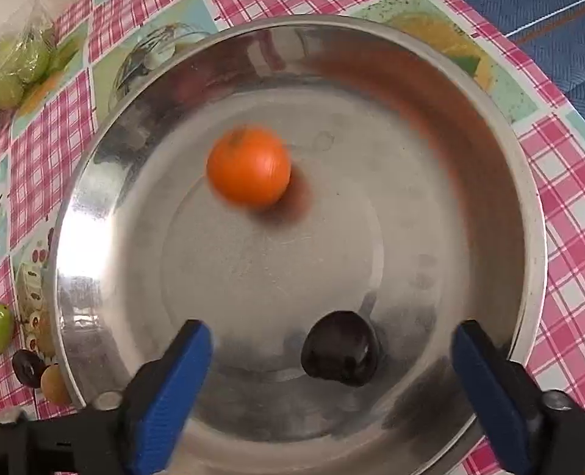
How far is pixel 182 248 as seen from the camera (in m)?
0.193

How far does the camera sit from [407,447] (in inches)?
4.59

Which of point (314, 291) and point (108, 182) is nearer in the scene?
point (314, 291)

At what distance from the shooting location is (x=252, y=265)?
0.177 meters

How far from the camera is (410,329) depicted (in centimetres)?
14.4

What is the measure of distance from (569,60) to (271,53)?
0.549 ft

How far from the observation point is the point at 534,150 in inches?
5.66

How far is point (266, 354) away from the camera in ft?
0.537

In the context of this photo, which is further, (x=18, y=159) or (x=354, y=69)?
(x=18, y=159)

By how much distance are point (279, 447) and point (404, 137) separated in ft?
0.500

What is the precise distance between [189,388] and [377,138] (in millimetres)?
135

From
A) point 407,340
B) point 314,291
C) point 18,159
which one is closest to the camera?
point 407,340

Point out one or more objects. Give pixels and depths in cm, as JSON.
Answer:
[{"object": "dark plum", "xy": [340, 356], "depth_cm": 13.0}, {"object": "steel plate", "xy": [452, 172], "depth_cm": 14.7}]

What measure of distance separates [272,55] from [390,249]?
11.8 cm

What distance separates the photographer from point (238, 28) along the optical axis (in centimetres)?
17.9

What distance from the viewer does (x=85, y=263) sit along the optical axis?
0.632ft

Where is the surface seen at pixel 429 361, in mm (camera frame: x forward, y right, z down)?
(136, 53, 50)

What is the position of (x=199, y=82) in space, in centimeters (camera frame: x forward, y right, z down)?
(19.6, -5.5, -8.7)
